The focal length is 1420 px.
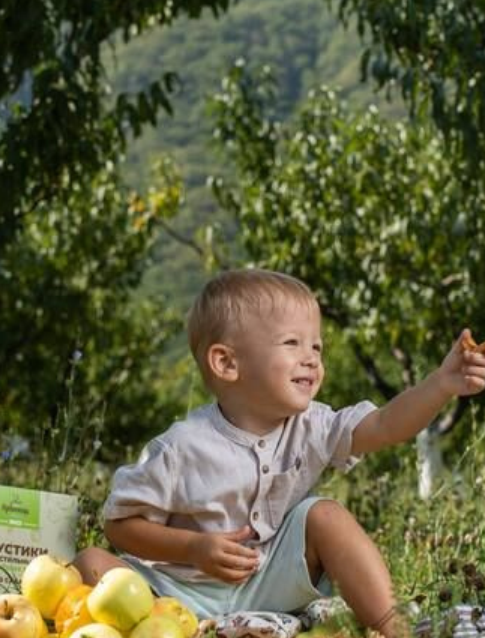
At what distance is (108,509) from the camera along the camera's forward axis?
11.6ft

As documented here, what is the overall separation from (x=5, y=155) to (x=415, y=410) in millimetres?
4596

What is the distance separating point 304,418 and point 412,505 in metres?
2.58

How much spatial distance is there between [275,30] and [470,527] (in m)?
68.8

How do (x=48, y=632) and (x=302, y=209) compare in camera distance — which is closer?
(x=48, y=632)

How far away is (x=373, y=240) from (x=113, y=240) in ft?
9.98

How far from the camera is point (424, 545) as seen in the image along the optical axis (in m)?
4.70

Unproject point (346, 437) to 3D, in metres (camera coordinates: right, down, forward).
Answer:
(0.26, 0.30, 3.62)

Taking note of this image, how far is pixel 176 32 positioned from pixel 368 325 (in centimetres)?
6400

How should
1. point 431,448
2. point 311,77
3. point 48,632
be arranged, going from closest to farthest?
point 48,632
point 431,448
point 311,77

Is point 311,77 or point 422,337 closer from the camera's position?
point 422,337

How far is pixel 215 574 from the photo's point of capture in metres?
3.31

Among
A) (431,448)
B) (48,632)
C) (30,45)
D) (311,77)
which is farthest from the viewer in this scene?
(311,77)

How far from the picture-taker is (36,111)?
7.70m

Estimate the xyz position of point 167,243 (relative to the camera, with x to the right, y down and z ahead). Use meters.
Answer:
(-3.07, -3.07, 57.84)

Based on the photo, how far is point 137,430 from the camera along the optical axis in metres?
20.3

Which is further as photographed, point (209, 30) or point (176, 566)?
point (209, 30)

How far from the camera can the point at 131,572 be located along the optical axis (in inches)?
116

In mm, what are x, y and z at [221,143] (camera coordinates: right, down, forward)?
(-194, -1621, 13028)

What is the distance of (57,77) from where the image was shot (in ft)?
25.2

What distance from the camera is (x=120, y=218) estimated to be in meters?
14.3

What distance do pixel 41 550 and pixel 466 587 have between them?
106cm

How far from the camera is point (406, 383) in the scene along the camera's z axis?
13345 mm
